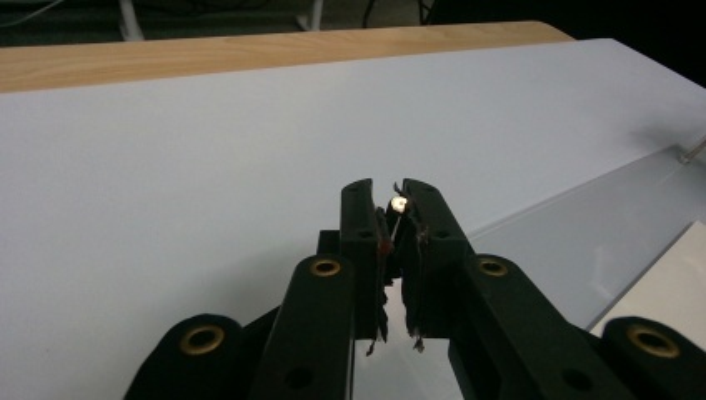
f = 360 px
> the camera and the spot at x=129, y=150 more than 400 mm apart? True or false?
false
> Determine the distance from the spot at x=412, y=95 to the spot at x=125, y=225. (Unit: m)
0.202 m
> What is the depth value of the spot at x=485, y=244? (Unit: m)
0.182 m
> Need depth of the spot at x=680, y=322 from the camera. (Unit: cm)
17.4 cm
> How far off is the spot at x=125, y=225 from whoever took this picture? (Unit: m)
0.148 m
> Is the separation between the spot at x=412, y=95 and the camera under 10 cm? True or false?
false
